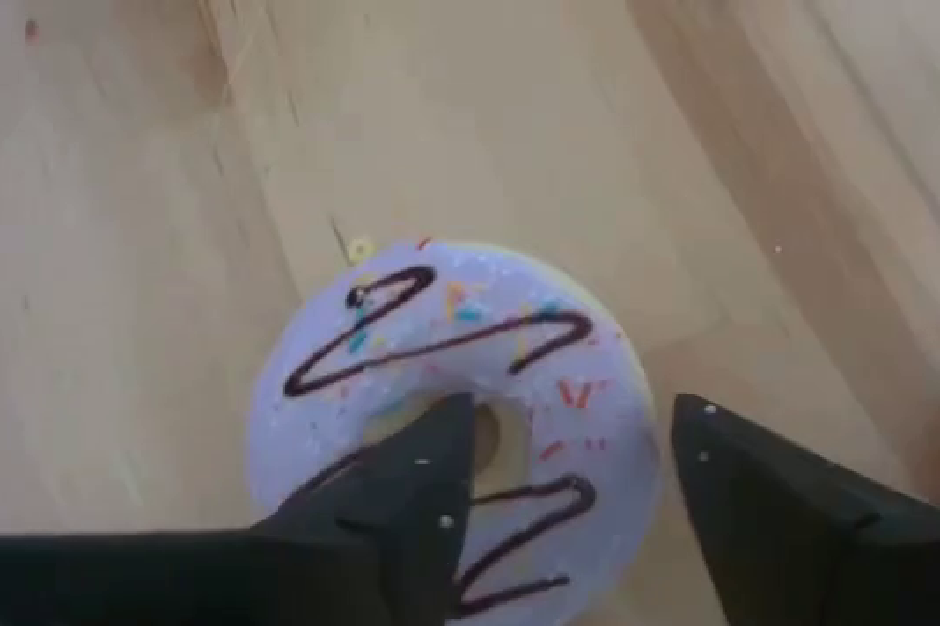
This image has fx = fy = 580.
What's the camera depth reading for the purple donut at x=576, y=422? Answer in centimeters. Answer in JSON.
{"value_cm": 10.8}
